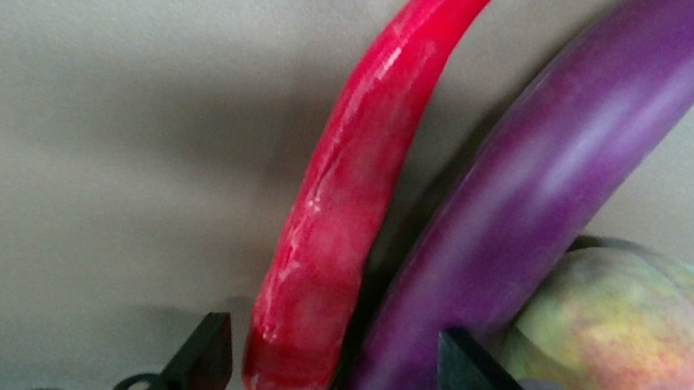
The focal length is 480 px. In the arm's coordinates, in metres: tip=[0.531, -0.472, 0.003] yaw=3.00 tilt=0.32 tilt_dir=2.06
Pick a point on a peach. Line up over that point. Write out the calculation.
Peach: at (624, 321)
Where the gripper would land: (338, 334)
Error right in the picture ≈ 0.074 m
Error up in the picture ≈ 0.026 m
Picture right, in the arm's axes = (cos(yaw), sin(yaw)) = (cos(3.00), sin(3.00)) = (-0.990, 0.141)
Picture up, in the arm's axes = (-sin(yaw), cos(yaw)) = (-0.141, -0.990)
Move = error right * picture right + error up * picture up = 0.074 * (-0.990, 0.141) + 0.026 * (-0.141, -0.990) = (-0.077, -0.015) m
New position = tip + move = (0.531, -0.472) + (-0.077, -0.015) = (0.454, -0.487) m
Length of the move = sqrt((-0.077)^2 + (-0.015)^2) = 0.078 m
Already lined up (within 0.02 m)? 0.078 >= 0.02, so no
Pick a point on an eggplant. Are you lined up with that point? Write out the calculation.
Eggplant: at (582, 126)
Where the gripper would land: (338, 334)
Error right in the picture ≈ 0.063 m
Error up in the picture ≈ 0.078 m
Picture right, in the arm's axes = (cos(yaw), sin(yaw)) = (cos(3.00), sin(3.00)) = (-0.990, 0.141)
Picture up, in the arm's axes = (-sin(yaw), cos(yaw)) = (-0.141, -0.990)
Move = error right * picture right + error up * picture up = 0.063 * (-0.990, 0.141) + 0.078 * (-0.141, -0.990) = (-0.073, -0.068) m
New position = tip + move = (0.531, -0.472) + (-0.073, -0.068) = (0.458, -0.540) m
Length of the move = sqrt((-0.073)^2 + (-0.068)^2) = 0.100 m
Lined up (within 0.02 m)? 0.100 >= 0.02, so no
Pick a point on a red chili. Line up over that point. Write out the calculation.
Red chili: at (308, 295)
Where the gripper would land: (338, 334)
Error right in the picture ≈ -0.010 m
Error up in the picture ≈ 0.027 m
Picture right, in the arm's axes = (cos(yaw), sin(yaw)) = (cos(3.00), sin(3.00)) = (-0.990, 0.141)
Picture up, in the arm's axes = (-sin(yaw), cos(yaw)) = (-0.141, -0.990)
Move = error right * picture right + error up * picture up = -0.010 * (-0.990, 0.141) + 0.027 * (-0.141, -0.990) = (0.006, -0.028) m
New position = tip + move = (0.531, -0.472) + (0.006, -0.028) = (0.537, -0.500) m
Length of the move = sqrt(0.006^2 + (-0.028)^2) = 0.029 m
Already lined up (within 0.02 m)? 0.029 >= 0.02, so no
